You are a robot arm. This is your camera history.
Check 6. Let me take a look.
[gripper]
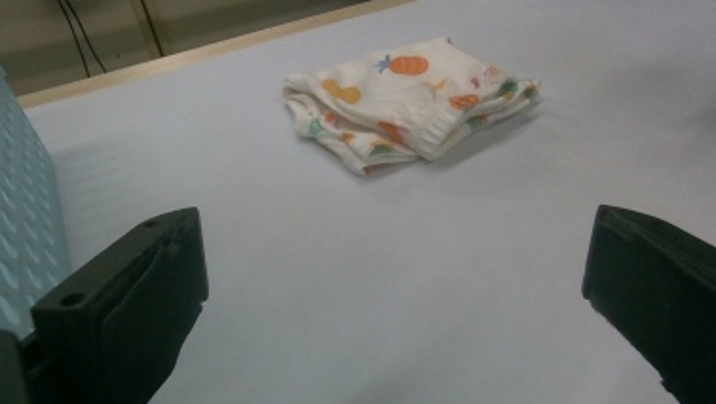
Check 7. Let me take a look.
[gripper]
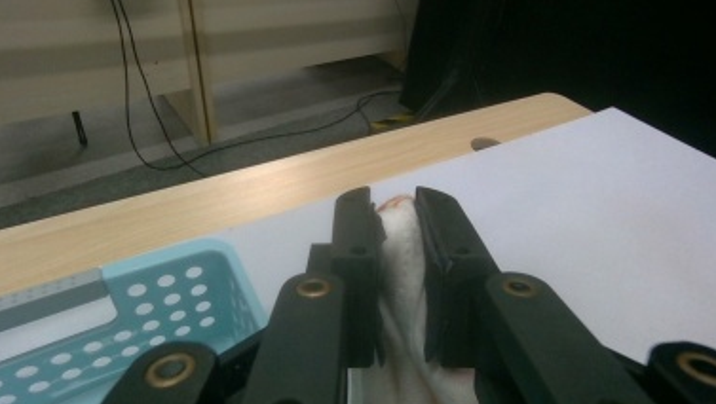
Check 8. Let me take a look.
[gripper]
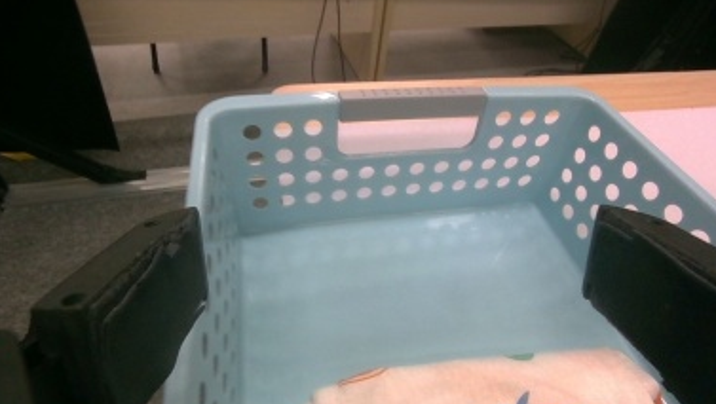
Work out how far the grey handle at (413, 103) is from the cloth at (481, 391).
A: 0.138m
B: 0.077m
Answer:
A: 0.138m
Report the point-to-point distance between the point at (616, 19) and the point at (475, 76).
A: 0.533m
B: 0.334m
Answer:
A: 0.533m
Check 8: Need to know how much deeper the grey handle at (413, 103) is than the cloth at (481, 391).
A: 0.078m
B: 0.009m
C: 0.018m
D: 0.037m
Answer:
D: 0.037m
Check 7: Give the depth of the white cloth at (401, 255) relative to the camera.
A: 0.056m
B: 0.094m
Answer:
B: 0.094m
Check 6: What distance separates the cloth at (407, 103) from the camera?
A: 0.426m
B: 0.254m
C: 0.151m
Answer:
B: 0.254m
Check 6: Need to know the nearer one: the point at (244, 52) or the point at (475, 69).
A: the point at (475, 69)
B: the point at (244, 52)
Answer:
A: the point at (475, 69)
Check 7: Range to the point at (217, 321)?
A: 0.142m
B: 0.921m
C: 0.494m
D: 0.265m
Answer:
D: 0.265m
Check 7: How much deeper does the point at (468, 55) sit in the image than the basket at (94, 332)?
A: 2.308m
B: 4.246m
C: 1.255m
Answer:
C: 1.255m
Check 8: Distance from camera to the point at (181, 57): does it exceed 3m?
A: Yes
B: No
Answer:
B: No
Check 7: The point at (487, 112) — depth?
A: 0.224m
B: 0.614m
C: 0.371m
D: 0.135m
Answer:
B: 0.614m
